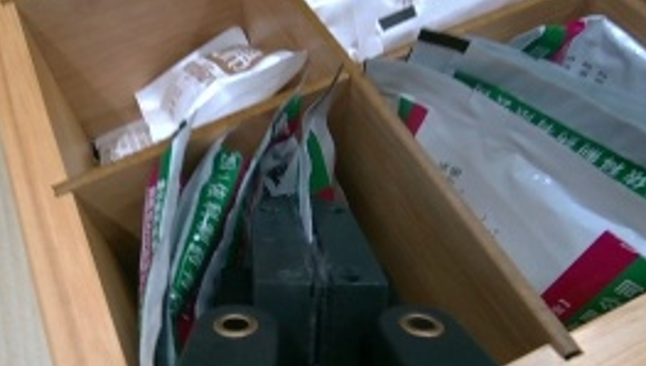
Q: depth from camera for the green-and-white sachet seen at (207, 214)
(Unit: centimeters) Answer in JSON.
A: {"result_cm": 9.4}
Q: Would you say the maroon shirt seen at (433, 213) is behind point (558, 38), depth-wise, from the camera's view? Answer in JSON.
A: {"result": null}
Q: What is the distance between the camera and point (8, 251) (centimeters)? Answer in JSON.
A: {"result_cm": 17.5}
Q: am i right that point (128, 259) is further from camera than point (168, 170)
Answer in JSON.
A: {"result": true}
